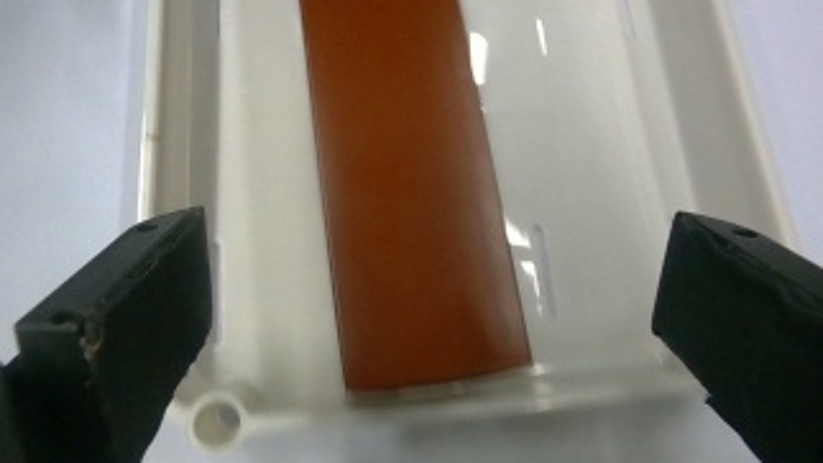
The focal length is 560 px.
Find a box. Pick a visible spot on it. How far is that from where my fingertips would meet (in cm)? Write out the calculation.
Where the fingertips would meet: at (421, 246), depth ≈ 11.2 cm
Box: at (407, 164), depth ≈ 15.1 cm
Ahead = object depth - fingertip depth = 15.1 - 11.2 = 3.9 cm
Right of the fingertips ≈ -0.1 cm
Down from the fingertips ≈ -2.0 cm
Straight-line distance = √(ahead² + right² + down²) = √(3.9² + (-0.1)² + (-2.0)²) = 4.4 cm
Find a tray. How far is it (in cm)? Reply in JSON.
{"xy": [182, 101], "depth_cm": 19.4}
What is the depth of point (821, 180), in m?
0.233
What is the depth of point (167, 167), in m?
0.176
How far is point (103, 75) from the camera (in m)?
0.211
